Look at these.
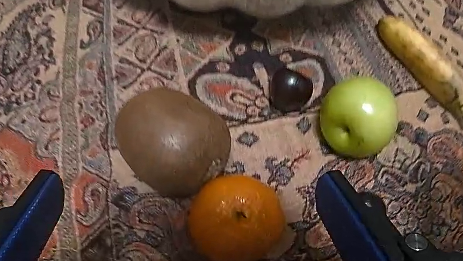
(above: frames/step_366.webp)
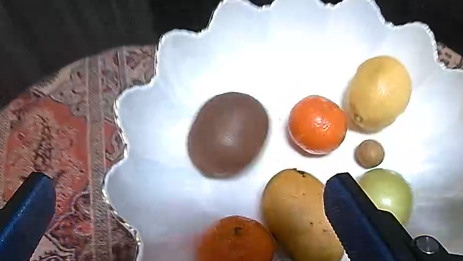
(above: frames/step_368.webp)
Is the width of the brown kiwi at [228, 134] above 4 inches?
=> No.
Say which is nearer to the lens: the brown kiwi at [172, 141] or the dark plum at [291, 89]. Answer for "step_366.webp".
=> brown kiwi
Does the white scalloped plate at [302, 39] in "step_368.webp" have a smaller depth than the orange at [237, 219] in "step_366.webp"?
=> No.
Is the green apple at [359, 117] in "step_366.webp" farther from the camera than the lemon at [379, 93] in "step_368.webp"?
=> No.
